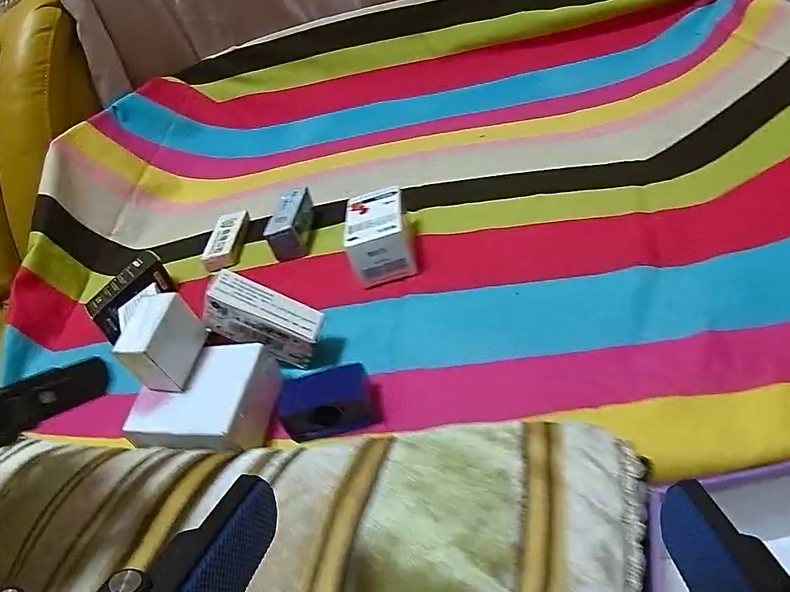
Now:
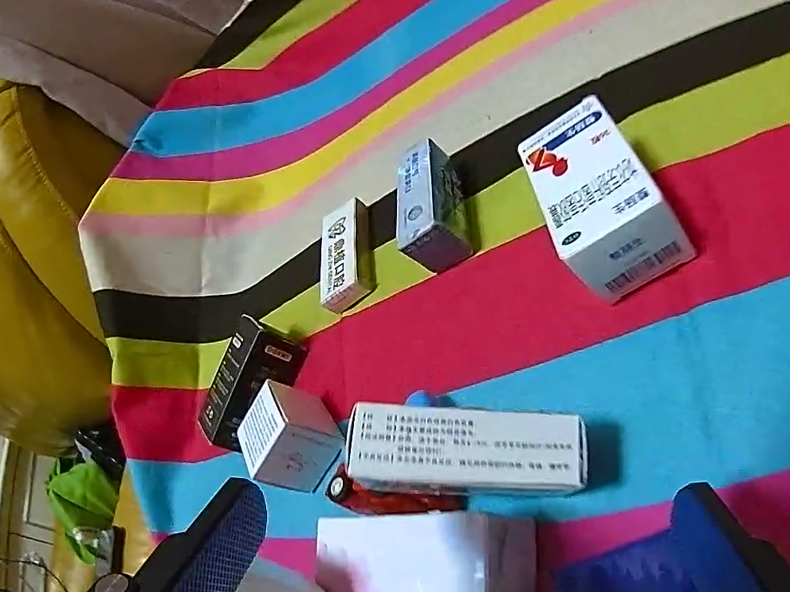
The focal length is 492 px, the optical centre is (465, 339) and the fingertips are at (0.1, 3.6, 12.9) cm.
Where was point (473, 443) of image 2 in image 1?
[270, 303]
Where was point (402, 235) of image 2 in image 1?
[268, 230]
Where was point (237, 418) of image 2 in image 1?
[119, 307]
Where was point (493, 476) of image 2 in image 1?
[272, 320]
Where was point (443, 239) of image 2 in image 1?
[291, 238]
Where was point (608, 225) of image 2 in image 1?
[371, 236]
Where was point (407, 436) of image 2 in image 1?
[240, 287]
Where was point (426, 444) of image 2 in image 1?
[247, 295]
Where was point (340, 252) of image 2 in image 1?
[225, 236]
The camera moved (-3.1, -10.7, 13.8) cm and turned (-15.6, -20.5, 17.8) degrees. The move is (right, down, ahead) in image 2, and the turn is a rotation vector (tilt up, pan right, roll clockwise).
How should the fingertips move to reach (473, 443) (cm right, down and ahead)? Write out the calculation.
Match in image 1: (270, 303)
Lens distortion: small
Without the rotation = (270, 303) rotated by (15.6, 20.5, -17.8) degrees = (428, 205)
Shift in y = 205 - 443 = -238 px
Pixels from centre = 205 - 339 = -134 px
Depth = (focal length * move down - pixels from centre * move ahead) / shift = (492 * (-10.7) - (-134) * 13.8) / (-238) = (-5264.4 - (-1849.2)) / (-238) = -3415.2 / (-238) = 14.3 cm
Right of the camera = (x - centre x) * depth / focal length = (473 - 465) * 14.3 / 492 = 0.2 cm
Down from the camera = (y - centre y) * depth / focal length = (443 - 339) * 14.3 / 492 = 3.0 cm
From the fingertips = (right, down, depth) - fingertips = (0.2, 3.0, 14.3) - (0.1, 3.6, 12.9) = (0.1, -0.6, 1.4) cm
Is that point where the fingertips would close? maybe
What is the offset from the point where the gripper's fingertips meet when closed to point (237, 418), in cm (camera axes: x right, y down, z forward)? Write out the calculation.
Match in image 1: (119, 307)
Lens distortion: too large to triangulate
Depth by eye ≈ 28.3 cm
Right of the camera ≈ -14.4 cm
Down from the camera ≈ 5.0 cm
From the fingertips = (right, down, depth) - fingertips = (-14.4, 5.0, 28.3) - (0.1, 3.6, 12.9) = (-14.5, 1.4, 15.4) cm
Is that point where the fingertips would close? no
